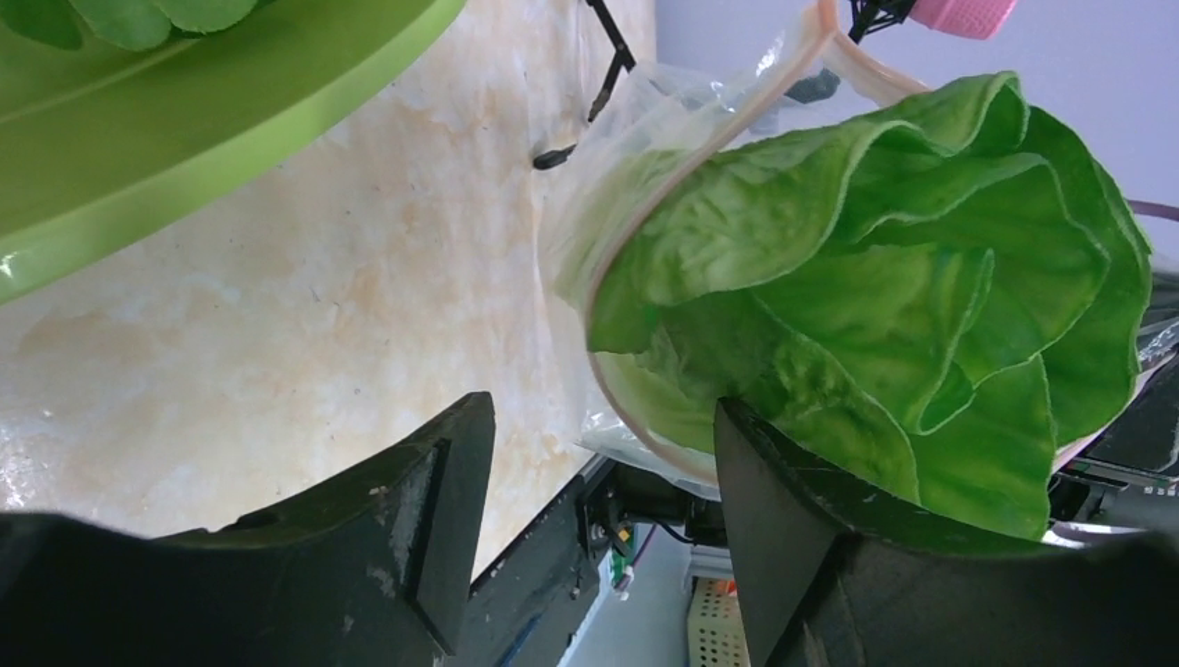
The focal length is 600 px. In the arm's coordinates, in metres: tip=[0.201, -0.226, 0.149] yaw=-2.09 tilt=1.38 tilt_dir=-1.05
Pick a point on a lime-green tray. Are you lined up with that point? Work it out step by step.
Lime-green tray: at (136, 132)
Going straight down, the gripper lands at: (599, 411)
Offset right in the picture: about -0.065 m
Offset up in the picture: about 0.057 m
Picture right, in the arm's axes = (cos(yaw), sin(yaw)) = (cos(-2.09), sin(-2.09)) = (-0.496, -0.868)
Picture up, in the arm's axes = (-sin(yaw), cos(yaw)) = (0.868, -0.496)
Move = offset right * picture right + offset up * picture up = -0.065 * (-0.496, -0.868) + 0.057 * (0.868, -0.496) = (0.082, 0.028) m
Goal = tip + move = (0.201, -0.226) + (0.082, 0.028) = (0.283, -0.198) m
Distance to move = sqrt(0.082^2 + 0.028^2) = 0.087 m
Lined up (within 0.02 m)? 0.087 >= 0.02, so no
